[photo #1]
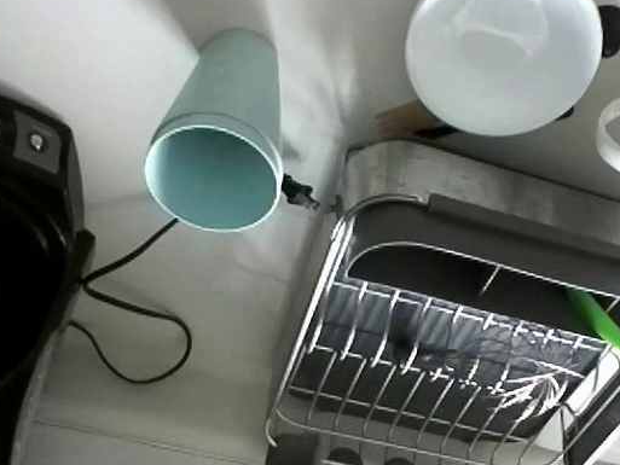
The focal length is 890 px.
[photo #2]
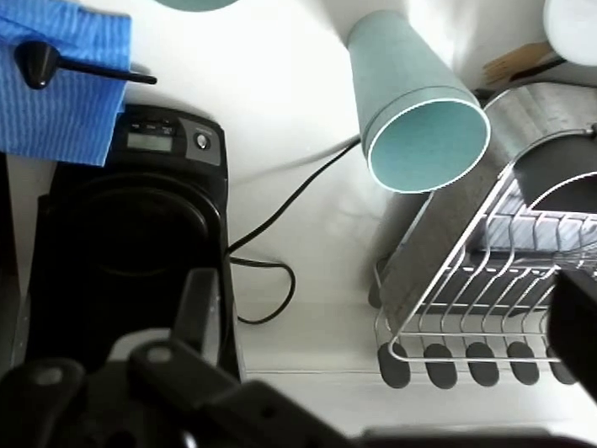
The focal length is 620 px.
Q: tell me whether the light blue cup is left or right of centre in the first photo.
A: left
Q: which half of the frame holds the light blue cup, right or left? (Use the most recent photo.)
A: right
